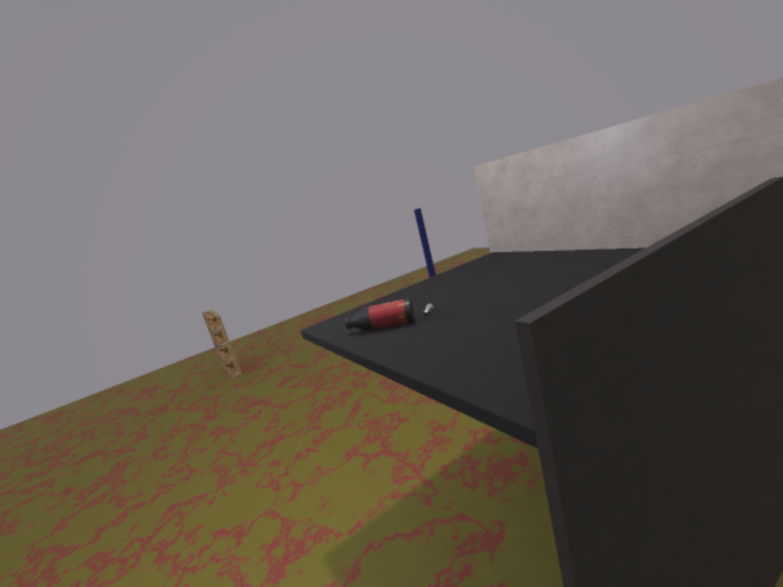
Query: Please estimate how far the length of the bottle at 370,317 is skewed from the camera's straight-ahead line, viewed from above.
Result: 80 deg
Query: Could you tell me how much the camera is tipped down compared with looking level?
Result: 13 deg
